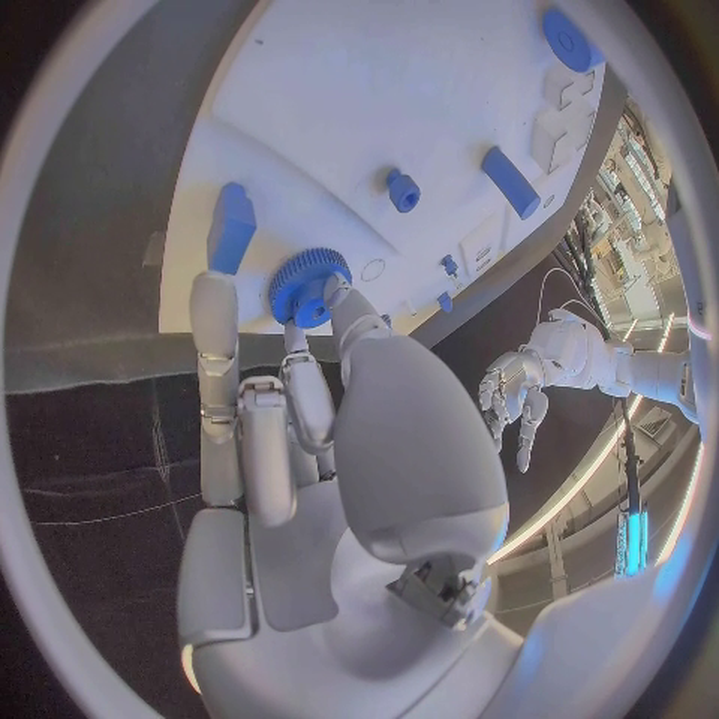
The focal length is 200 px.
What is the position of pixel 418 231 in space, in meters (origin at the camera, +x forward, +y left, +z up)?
(0.126, -0.046, 0.072)

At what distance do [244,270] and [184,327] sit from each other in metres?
0.06

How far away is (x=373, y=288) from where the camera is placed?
0.625 feet

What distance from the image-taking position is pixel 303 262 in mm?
111

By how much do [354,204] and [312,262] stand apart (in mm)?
38

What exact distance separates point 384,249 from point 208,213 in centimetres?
12.0

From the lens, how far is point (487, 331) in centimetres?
68.0

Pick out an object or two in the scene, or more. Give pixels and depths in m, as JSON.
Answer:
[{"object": "blue block", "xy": [231, 225], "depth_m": 0.054}, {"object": "gear", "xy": [312, 285], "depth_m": 0.118}]

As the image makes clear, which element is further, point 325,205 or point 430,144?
point 325,205

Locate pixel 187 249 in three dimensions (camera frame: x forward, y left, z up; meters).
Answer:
(0.072, 0.079, 0.042)

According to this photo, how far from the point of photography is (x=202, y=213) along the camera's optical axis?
0.06 m

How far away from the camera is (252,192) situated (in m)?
0.07

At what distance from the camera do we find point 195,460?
47.4cm

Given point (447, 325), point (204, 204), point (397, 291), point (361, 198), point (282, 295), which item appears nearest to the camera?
point (204, 204)

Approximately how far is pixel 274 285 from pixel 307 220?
3.8 centimetres

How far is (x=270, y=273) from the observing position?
116 millimetres

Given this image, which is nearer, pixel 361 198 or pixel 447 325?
pixel 361 198

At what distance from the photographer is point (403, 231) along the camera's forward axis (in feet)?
0.39
